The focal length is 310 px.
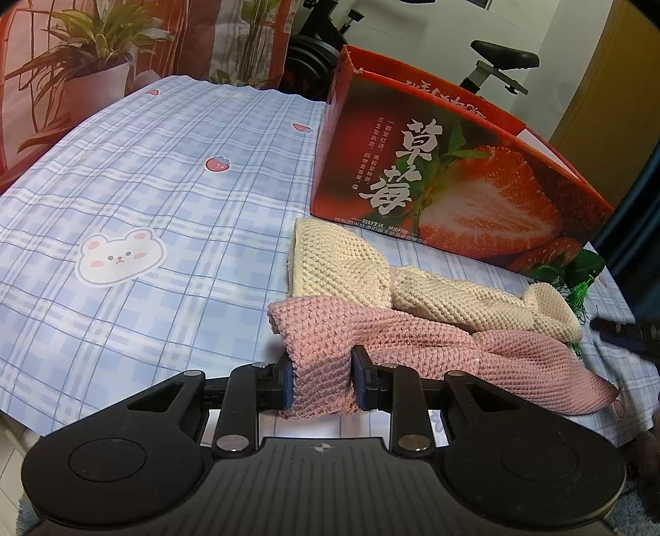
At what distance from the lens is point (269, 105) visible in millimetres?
430

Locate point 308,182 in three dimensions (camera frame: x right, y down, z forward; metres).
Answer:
(-0.015, -0.096, 0.295)

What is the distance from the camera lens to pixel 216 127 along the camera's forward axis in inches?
13.29

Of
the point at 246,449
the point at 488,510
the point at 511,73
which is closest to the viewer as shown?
the point at 488,510

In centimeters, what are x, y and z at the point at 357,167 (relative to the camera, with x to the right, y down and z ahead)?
(2.6, -8.5, 22.1)

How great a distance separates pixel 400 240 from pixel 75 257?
270 millimetres

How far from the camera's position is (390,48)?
1023 mm

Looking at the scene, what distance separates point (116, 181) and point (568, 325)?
0.43 m

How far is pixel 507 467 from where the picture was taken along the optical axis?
1.78 inches

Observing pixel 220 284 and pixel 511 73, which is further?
pixel 511 73

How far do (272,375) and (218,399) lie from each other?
0.073 ft

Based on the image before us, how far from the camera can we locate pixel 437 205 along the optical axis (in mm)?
241

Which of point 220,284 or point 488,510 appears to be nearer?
point 488,510

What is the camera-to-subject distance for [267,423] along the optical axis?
14.0 cm

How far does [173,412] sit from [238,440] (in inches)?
0.81

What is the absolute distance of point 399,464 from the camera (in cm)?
5.3

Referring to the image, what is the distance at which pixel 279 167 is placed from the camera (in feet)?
0.99

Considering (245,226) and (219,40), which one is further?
(219,40)

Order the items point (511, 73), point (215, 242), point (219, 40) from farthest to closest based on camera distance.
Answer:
point (511, 73) → point (219, 40) → point (215, 242)

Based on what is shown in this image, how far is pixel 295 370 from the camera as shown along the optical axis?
0.403ft

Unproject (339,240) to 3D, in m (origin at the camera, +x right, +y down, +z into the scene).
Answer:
(0.010, -0.025, 0.198)

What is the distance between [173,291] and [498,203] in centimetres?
26.4

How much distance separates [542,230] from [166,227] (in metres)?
0.34
